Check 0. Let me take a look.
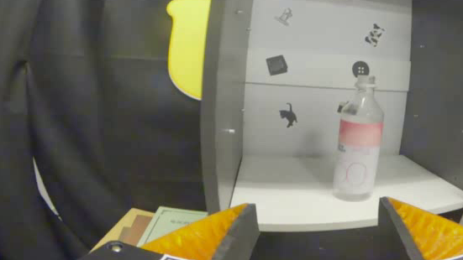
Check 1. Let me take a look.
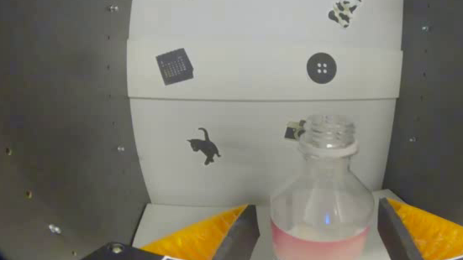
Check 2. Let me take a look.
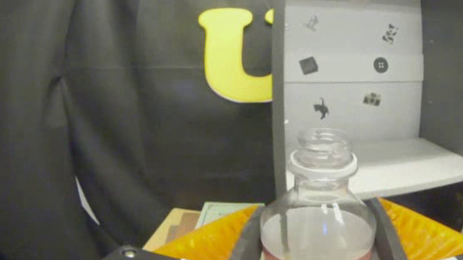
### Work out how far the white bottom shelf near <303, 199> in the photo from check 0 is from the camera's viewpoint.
Estimated at 15.3 inches.

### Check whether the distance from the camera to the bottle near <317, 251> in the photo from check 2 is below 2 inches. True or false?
false

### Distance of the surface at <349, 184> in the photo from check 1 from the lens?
Its depth is about 5.3 inches.

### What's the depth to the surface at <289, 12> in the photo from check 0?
Somewhere near 19.7 inches.

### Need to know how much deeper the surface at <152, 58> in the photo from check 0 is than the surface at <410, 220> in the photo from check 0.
Just about 24.5 inches.

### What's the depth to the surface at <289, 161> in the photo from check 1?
Maybe 14.2 inches.

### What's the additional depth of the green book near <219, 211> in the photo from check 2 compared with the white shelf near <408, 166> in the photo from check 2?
12.0 inches, approximately.

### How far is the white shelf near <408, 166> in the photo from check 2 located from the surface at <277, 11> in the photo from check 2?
My estimate is 15.9 inches.

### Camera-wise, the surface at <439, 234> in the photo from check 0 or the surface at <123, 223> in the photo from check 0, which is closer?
The surface at <439, 234> in the photo from check 0 is closer.

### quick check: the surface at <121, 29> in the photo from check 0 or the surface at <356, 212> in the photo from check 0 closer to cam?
Closer: the surface at <356, 212> in the photo from check 0

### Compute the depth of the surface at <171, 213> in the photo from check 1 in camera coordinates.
I'd say 14.4 inches.

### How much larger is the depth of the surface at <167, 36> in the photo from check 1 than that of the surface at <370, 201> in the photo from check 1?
I'd say 6.6 inches.

